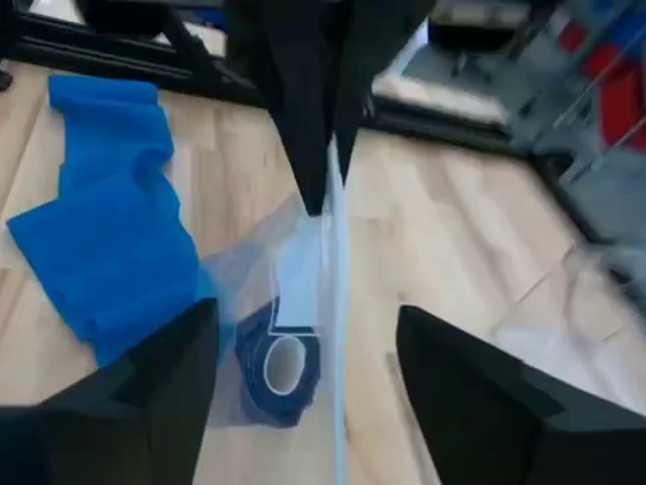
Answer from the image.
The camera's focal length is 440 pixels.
To reach the roll near (277, 356), does the cloth near (104, 243) need to go left or right, judging by the image?
Answer: Right.
Using the roll near (277, 356) as the anchor, which vertical direction in the image is the cloth near (104, 243)? Answer up or down.
Answer: Up.
What depth direction, closer to the camera or farther from it, takes the cloth near (104, 243) to the roll near (277, 356)?
Answer: Closer.
